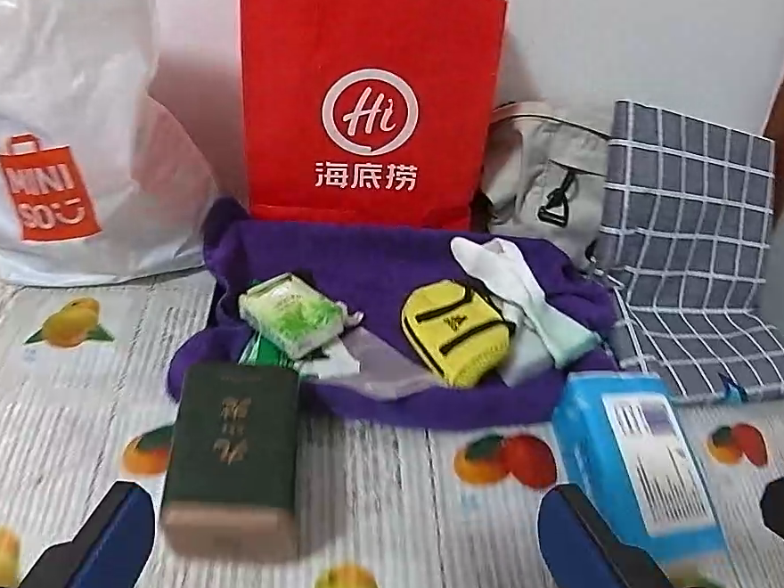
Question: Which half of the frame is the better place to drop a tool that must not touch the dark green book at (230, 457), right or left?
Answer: right

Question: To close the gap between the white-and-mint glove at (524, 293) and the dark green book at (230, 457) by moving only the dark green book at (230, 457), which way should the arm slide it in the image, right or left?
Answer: right

